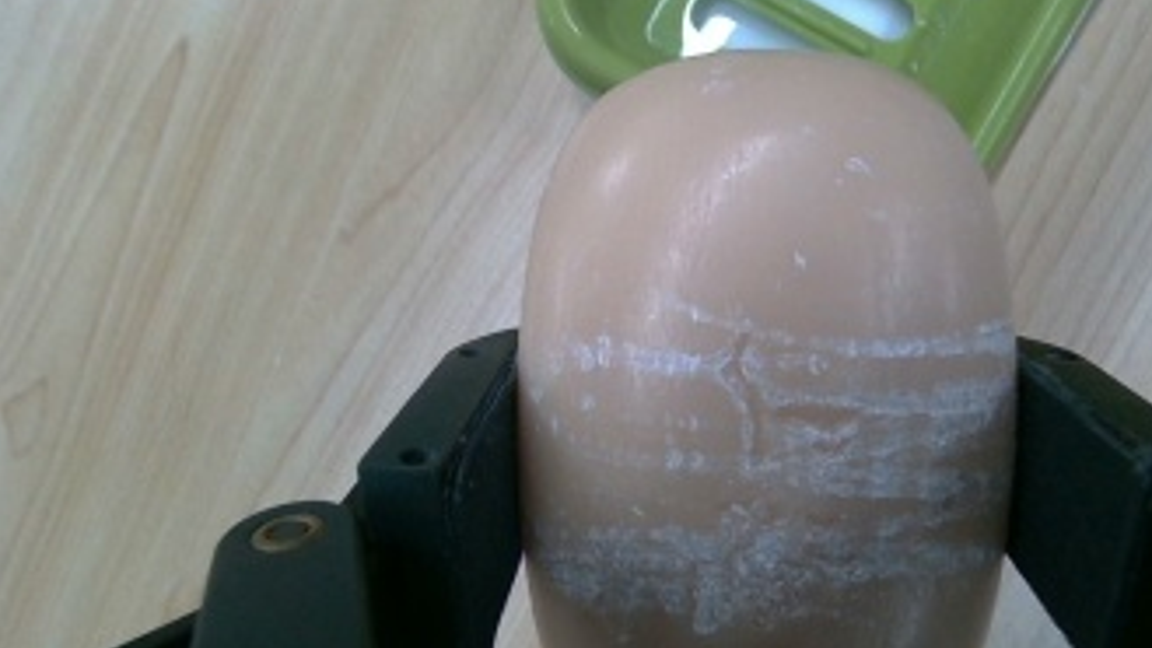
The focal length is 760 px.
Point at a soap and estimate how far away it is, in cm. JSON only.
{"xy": [765, 429], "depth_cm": 7.1}
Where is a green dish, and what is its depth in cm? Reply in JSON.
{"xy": [989, 43], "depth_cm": 16.0}
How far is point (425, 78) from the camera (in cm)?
17.8
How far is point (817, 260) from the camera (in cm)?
6.9
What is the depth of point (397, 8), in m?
0.177
